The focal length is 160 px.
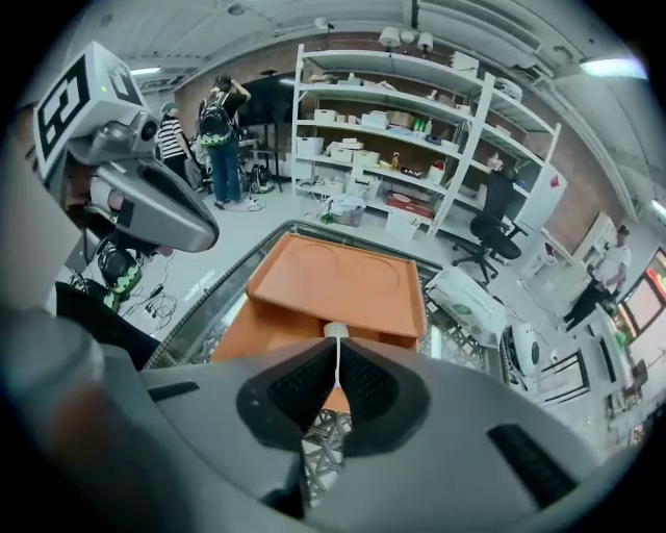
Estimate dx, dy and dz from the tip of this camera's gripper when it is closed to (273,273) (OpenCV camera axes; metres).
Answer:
(-0.095, -0.034, 0.128)

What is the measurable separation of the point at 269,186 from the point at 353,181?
133.6cm

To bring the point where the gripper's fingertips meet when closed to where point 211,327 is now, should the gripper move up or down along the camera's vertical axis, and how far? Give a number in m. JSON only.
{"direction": "down", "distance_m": 0.064}

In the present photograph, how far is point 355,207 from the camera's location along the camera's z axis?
164.6 centimetres

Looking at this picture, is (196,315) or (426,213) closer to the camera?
(196,315)

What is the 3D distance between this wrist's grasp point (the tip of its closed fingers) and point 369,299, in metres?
0.131

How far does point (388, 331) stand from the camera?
0.192m

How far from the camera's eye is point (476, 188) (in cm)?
170.5

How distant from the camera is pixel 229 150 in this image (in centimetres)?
151.5

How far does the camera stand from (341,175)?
7.823 feet

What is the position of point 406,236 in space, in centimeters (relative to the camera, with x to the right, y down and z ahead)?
(80.2, -28.6, 174.1)

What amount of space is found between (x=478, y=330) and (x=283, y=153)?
3.337m

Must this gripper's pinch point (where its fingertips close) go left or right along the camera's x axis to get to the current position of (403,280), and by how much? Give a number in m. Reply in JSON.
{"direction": "right", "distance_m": 0.120}

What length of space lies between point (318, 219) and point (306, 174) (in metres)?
1.226

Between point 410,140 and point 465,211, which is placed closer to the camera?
point 410,140

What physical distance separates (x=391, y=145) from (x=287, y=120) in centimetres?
167.0

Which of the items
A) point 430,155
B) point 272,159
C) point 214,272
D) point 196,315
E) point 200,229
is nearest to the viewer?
point 200,229

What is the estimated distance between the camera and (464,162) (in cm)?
125.3

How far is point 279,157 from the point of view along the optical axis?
2535 millimetres

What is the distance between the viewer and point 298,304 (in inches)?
8.12

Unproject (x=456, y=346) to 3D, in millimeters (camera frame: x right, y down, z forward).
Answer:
(244, 175, 254)

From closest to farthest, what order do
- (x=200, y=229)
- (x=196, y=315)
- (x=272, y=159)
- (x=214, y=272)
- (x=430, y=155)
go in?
(x=200, y=229), (x=196, y=315), (x=214, y=272), (x=430, y=155), (x=272, y=159)

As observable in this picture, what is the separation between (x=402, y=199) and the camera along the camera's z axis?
1.966 m

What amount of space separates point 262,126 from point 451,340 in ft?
12.065

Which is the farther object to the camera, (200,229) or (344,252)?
(344,252)

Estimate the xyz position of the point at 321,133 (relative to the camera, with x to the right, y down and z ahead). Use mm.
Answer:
(-267, -2014, 2068)

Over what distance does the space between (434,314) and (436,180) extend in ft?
6.467
